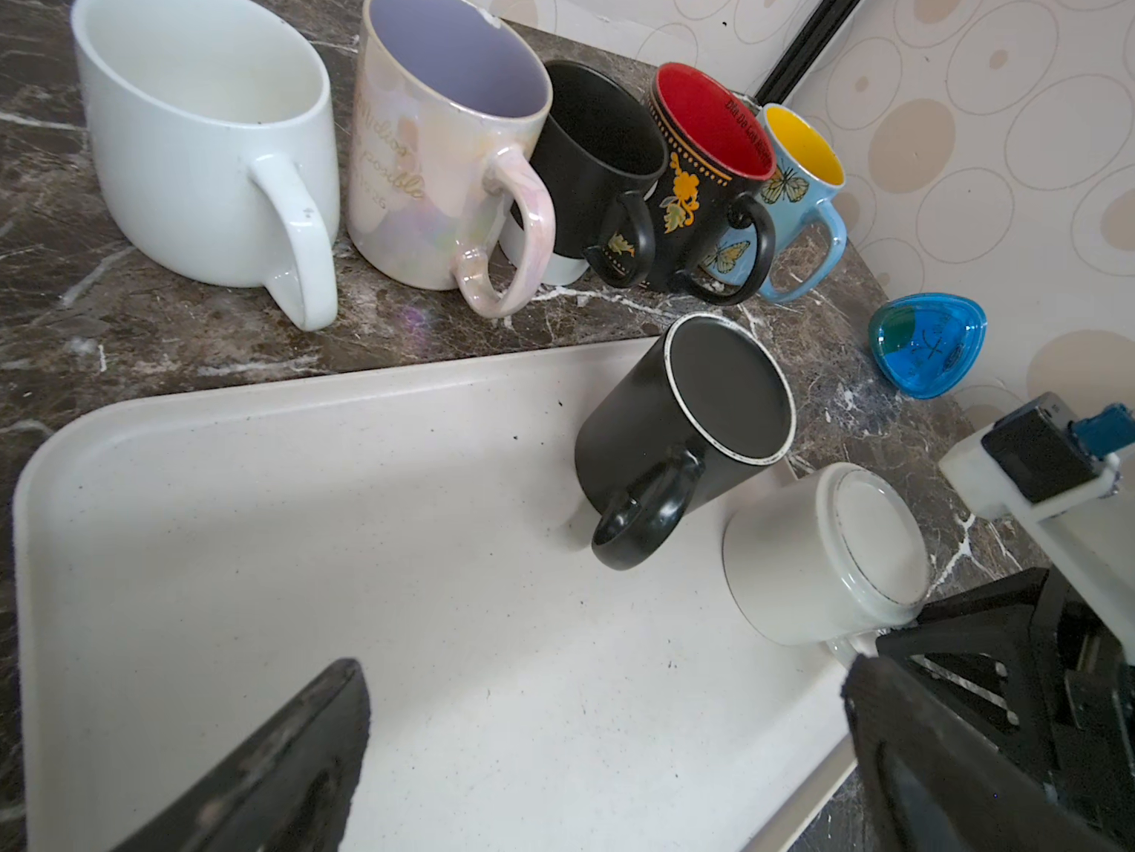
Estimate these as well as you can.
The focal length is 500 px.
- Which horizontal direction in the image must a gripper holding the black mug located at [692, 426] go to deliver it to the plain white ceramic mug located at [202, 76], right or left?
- left
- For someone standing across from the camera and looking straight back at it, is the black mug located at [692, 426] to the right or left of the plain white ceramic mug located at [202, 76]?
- left
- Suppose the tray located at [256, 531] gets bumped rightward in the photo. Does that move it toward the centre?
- yes
